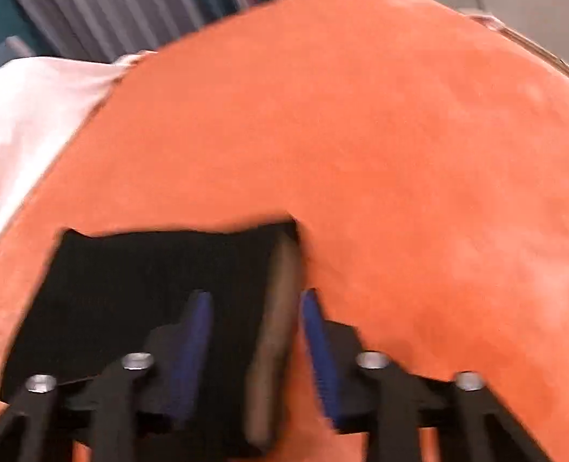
In camera coordinates, the surface at (153, 64) has a depth of one thousand two hundred fifty-six millimetres.
From the viewpoint of this photo, the surface at (128, 78) is one thousand two hundred forty-four millimetres away.
From the camera's viewpoint, the farther of the surface at (217, 181) and the surface at (53, 111) is the surface at (53, 111).
In camera coordinates, the surface at (508, 152) has a depth of two hundred seventy-three millimetres.
Out of the surface at (127, 33) and the surface at (361, 88), the one further from the camera is the surface at (127, 33).
The Euclidean distance from the surface at (53, 111) to the surface at (217, 181) measures nine hundred thirty-nine millimetres.
